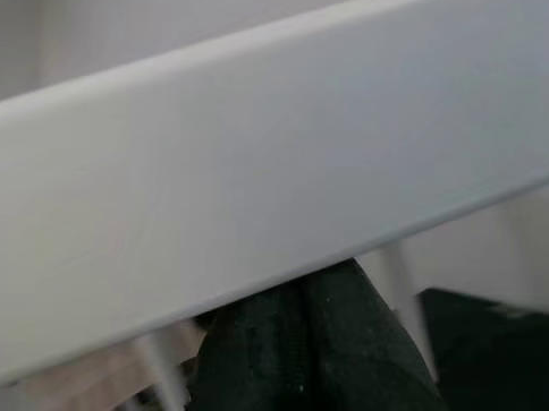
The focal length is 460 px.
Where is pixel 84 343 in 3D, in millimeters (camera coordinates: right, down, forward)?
(-27, 19, 64)

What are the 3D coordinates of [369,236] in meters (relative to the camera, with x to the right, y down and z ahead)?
(0.014, 0.005, 0.070)

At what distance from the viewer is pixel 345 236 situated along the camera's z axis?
0.07 meters

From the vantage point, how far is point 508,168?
7.4cm

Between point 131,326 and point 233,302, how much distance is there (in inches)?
0.59

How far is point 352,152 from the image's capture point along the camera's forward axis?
6.8 cm

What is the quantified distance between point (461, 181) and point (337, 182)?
2.1 cm

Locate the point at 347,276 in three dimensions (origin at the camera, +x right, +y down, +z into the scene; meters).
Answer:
(0.011, 0.011, 0.070)

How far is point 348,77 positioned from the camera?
0.215 feet

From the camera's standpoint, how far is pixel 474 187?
7.3 centimetres

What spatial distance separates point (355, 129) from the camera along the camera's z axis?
0.221 feet

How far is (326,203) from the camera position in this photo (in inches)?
2.66

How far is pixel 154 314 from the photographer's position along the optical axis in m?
0.07

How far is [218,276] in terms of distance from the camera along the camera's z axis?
67 millimetres
